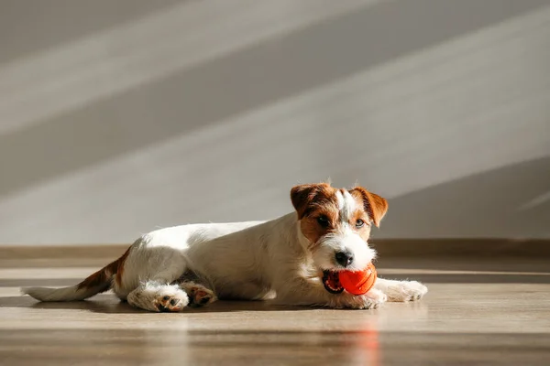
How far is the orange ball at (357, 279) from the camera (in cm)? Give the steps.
Endpoints: (339, 283), (377, 273)
True size ~ 13.2 cm
Size in the image = sqrt((377 - 339)**2 + (283 - 273)**2) = 39 px
Focal length ~ 760 px
Distance = focal length * true size / size in the image = 760 * 13.2 / 39 = 257.2 cm
